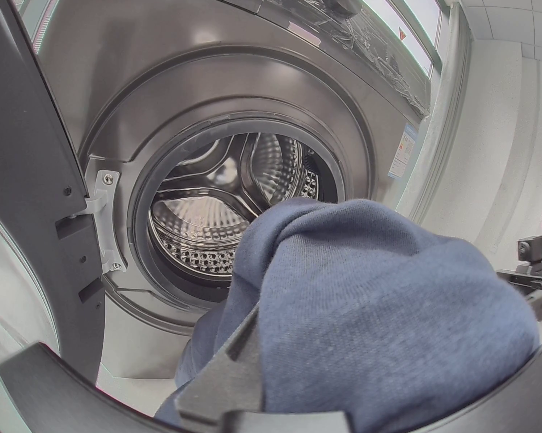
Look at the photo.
Q1. Distance, pixel <356, 182> to pixel <176, 187> in inches? Round it.
A1. 17

Q2. the depth at pixel <141, 227> in inches? Round it.
A2. 8

Q3. How far is pixel <356, 182> from where the picture was taken in inches? Round it.
A3. 11

Q4. What's the depth to pixel <161, 43> in inches? Round it.
A4. 4

Q5. Can you estimate how far pixel <270, 43> is from pixel <141, 227> in inches? Round it.
A5. 9

Q6. camera to pixel <168, 129> distance pls
I need it in inches. Round it.
A6. 6

Q7. Depth reading at pixel <176, 187> in inches? Round it.
A7. 18

Q8. Pixel <270, 43> closer than 2.6 inches to the lens?
A8. No

